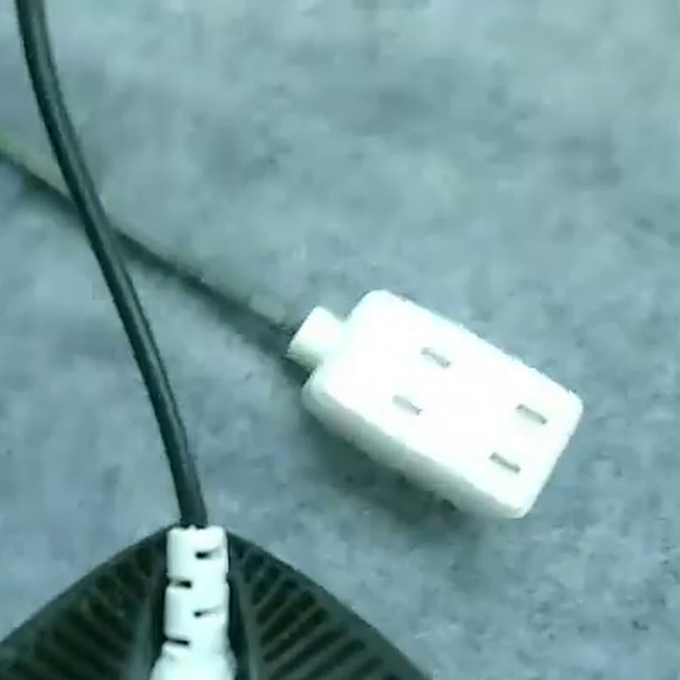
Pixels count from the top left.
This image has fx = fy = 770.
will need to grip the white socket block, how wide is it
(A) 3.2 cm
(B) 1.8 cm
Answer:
(A) 3.2 cm
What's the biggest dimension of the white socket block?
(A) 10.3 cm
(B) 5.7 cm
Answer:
(B) 5.7 cm
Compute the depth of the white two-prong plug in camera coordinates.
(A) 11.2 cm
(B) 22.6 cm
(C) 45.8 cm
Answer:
(A) 11.2 cm
